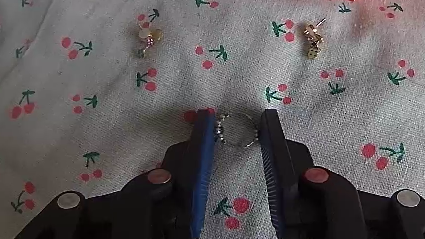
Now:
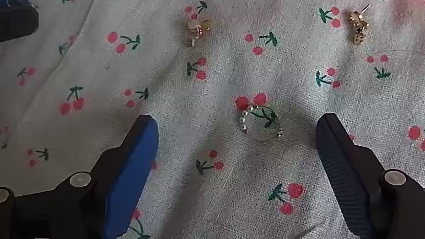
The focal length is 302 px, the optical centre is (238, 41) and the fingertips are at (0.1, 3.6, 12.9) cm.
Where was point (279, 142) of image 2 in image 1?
[225, 156]
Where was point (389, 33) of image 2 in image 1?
[346, 47]
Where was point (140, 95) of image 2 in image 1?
[88, 102]
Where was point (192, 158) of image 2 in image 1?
[138, 168]
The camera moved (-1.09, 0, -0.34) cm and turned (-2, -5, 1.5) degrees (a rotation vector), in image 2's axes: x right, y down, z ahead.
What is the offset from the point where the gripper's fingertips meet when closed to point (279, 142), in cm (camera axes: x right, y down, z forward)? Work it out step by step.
Same point in image 1: (225, 156)
Lens distortion: too large to triangulate
Estimated depth ≈ 11.8 cm
Right of the camera ≈ 1.7 cm
Down from the camera ≈ 4.1 cm
Offset = (right, down, depth) - fingertips = (1.7, 4.1, 11.8) - (0.1, 3.6, 12.9) = (1.6, 0.5, -1.1) cm
Would the fingertips close on that exact spot? yes
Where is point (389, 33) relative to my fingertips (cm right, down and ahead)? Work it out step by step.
Same point in image 1: (346, 47)
Lens distortion: too large to triangulate
Estimated depth ≈ 13.2 cm
Right of the camera ≈ 7.2 cm
Down from the camera ≈ -0.4 cm
Offset = (right, down, depth) - fingertips = (7.2, -0.4, 13.2) - (0.1, 3.6, 12.9) = (7.1, -4.0, 0.3) cm
Would the fingertips close on that exact spot? no
